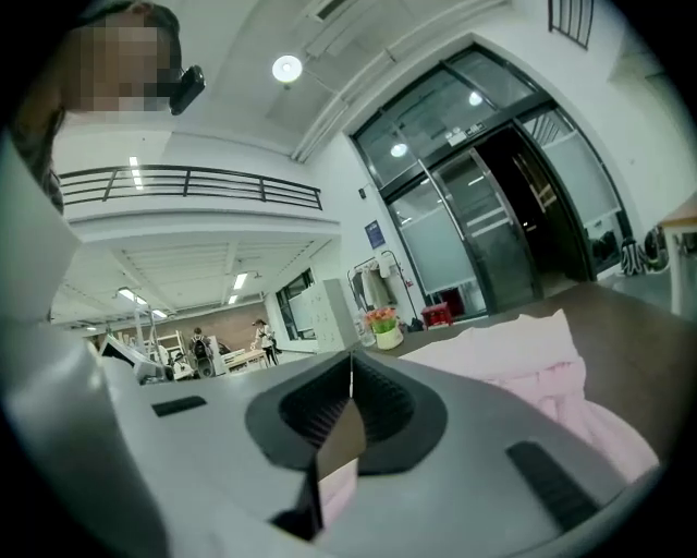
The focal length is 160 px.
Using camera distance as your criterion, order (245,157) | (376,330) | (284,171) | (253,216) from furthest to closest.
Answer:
(284,171), (245,157), (253,216), (376,330)

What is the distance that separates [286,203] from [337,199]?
1.053 meters

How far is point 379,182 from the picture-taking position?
3.045 m

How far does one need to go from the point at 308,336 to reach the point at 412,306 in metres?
4.474

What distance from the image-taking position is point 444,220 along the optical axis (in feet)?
7.660

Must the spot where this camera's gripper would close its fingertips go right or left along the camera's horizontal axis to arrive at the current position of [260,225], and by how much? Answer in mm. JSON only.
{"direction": "left", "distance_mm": 1346}

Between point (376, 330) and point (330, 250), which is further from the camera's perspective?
point (330, 250)

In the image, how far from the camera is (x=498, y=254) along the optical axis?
6.072 feet

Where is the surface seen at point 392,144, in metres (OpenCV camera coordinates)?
(0.818, -2.534, 2.717)

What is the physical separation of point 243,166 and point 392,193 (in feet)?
9.666

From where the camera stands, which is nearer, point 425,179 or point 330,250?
point 425,179

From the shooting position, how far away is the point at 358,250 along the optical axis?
3132 millimetres

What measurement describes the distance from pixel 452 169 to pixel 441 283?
72.44 inches

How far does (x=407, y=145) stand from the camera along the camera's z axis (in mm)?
2514

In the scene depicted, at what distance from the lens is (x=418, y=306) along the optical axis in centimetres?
254.7

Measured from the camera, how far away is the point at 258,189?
8.640 ft

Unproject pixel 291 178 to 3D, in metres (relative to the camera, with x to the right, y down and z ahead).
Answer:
(-1.366, -2.165, 3.344)

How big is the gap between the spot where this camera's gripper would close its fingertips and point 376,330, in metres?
0.687

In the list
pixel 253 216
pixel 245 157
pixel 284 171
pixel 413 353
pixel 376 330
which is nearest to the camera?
pixel 413 353

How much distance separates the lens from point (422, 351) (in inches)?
20.52

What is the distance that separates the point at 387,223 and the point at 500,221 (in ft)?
5.659

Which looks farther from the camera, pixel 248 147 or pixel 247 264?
pixel 247 264

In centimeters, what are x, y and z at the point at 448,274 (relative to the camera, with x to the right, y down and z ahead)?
(155.0, 2.0, 241.1)

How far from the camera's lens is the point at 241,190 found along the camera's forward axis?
2.317 m

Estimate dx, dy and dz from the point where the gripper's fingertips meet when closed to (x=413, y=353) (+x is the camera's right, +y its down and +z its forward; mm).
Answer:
(230, 237, 429)

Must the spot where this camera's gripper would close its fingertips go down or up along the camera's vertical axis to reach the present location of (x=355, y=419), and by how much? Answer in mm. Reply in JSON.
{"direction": "down", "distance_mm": 291}

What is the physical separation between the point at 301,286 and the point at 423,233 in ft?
13.815
